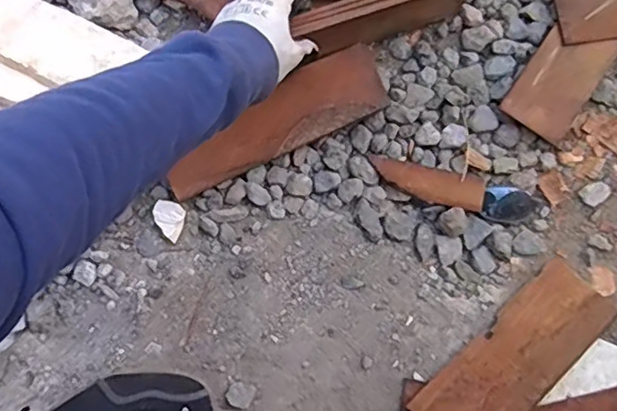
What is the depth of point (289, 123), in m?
0.621
